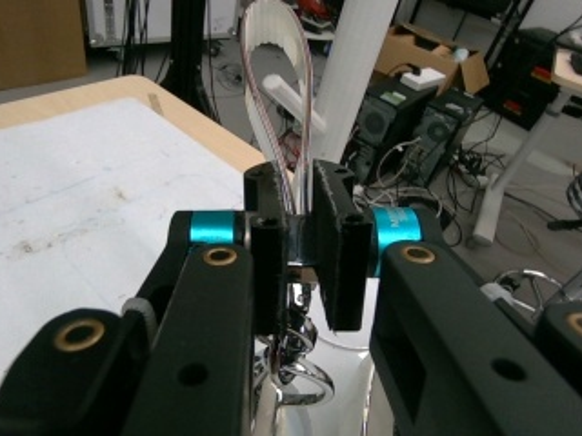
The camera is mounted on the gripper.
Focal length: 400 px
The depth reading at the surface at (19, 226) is 33 cm.
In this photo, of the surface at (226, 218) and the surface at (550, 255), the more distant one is the surface at (550, 255).
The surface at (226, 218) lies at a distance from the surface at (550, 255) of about 177 cm.
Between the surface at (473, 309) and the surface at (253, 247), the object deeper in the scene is the surface at (253, 247).
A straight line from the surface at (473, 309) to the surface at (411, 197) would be 162 cm long.
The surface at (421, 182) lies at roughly 168 cm from the camera.
